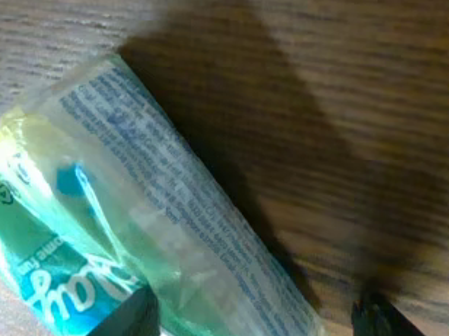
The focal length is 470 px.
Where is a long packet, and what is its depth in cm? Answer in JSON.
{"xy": [88, 205], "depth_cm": 8.3}
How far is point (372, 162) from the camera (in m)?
0.082
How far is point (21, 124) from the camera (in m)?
0.080
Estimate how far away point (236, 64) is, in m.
0.085
